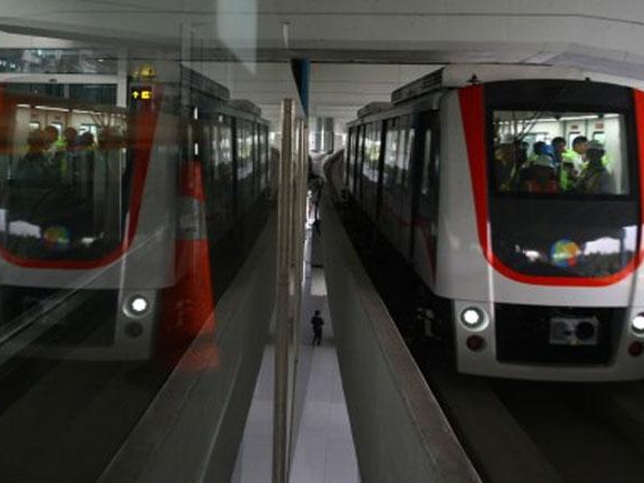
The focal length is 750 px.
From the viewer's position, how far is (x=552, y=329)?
18.2 ft

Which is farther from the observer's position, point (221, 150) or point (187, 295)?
point (221, 150)

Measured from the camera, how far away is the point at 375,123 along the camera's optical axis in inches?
419

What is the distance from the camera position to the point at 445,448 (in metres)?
3.56

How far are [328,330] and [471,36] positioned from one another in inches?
337

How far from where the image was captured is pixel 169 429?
193cm

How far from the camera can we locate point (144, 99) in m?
2.07

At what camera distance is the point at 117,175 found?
6.58ft

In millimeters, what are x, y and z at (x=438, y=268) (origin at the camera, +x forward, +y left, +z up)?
(5564, -856, -197)

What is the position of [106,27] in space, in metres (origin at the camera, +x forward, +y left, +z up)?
(1.66, 0.48, 0.48)

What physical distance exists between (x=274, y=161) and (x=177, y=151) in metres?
2.80

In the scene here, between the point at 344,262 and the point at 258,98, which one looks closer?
the point at 258,98

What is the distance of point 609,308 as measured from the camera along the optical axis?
218 inches

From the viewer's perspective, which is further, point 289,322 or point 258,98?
point 258,98

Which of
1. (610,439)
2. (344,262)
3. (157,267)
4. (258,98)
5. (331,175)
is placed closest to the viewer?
(157,267)

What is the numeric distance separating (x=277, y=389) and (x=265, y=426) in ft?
4.98

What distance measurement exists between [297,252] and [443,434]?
1157 mm

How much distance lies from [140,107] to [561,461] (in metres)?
4.00

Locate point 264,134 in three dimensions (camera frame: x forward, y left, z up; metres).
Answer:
(5.45, 0.42, 0.77)

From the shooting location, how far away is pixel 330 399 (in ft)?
39.9

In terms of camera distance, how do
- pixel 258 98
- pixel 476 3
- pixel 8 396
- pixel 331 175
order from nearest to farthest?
pixel 8 396 < pixel 258 98 < pixel 476 3 < pixel 331 175

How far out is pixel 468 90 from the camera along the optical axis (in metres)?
5.80

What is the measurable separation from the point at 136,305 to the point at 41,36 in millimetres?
986
